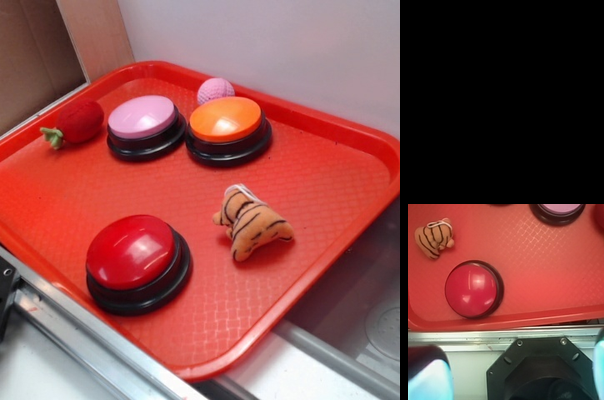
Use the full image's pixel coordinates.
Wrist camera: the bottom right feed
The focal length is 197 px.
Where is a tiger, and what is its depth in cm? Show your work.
Pixel: (433, 239)
Edges: (419, 246), (453, 232)
Size in pixels = sqrt((453 - 419)**2 + (246 - 232)**2) = 37 px
True size ~ 5.4 cm
Distance = focal length * true size / size in pixels = 197 * 5.4 / 37 = 28.8 cm
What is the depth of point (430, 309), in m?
0.298
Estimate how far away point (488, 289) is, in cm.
27.2
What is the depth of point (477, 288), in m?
0.267
